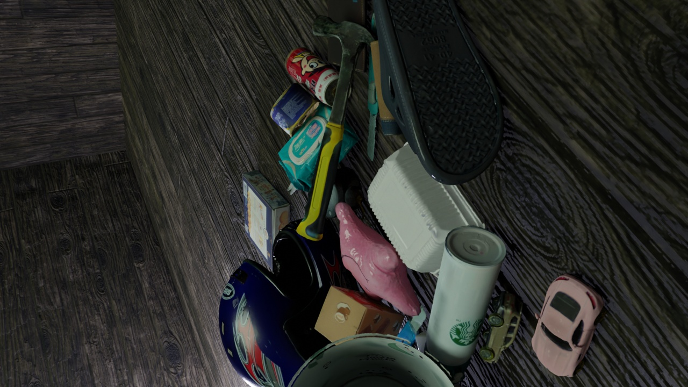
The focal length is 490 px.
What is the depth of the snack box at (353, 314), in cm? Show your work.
Opposite edges: (316, 319), (403, 319)
Actual size ≈ 13.9 cm
Size in pixels = 403 - 316 = 87 px
Distance = focal length * actual size / size in pixels = 490 * 13.9 / 87 = 78.3 cm
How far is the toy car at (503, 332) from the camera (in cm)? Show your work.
Opposite edges: (510, 292), (491, 363)
Actual size ≈ 8.6 cm
Size in pixels = sqrt((510 - 491)^2 + (363 - 292)^2) = 73 px
Distance = focal length * actual size / size in pixels = 490 * 8.6 / 73 = 57.7 cm
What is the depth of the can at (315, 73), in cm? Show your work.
Opposite edges: (287, 55), (335, 94)
Actual size ≈ 10.0 cm
Size in pixels = sqrt((335 - 287)^2 + (94 - 55)^2) = 62 px
Distance = focal length * actual size / size in pixels = 490 * 10.0 / 62 = 79.0 cm
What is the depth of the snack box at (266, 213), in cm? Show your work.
Opposite edges: (265, 178), (270, 268)
Actual size ≈ 21.6 cm
Size in pixels = sqrt((270 - 265)^2 + (268 - 178)^2) = 90 px
Distance = focal length * actual size / size in pixels = 490 * 21.6 / 90 = 117.6 cm
